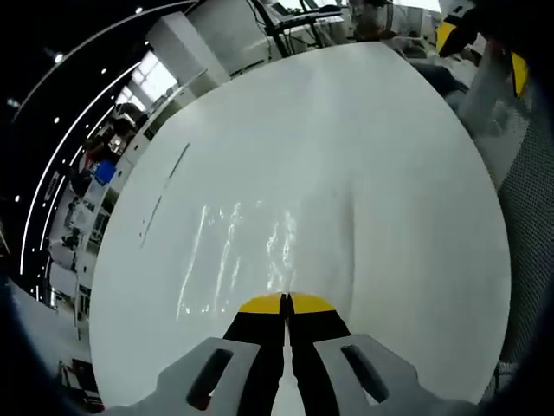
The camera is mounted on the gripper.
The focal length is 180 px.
camera distance difference the spot at (232, 86) vs the spot at (210, 117): 10.6 cm.
camera distance difference the spot at (182, 147) vs the spot at (149, 326): 25.1 cm.
camera distance difference the spot at (200, 168) vs the spot at (160, 280): 9.5 cm.
sensor-to-spot at (179, 260) distance: 23.4 cm.
Euclidean distance the spot at (179, 260) to the spot at (149, 326): 14.7 cm.
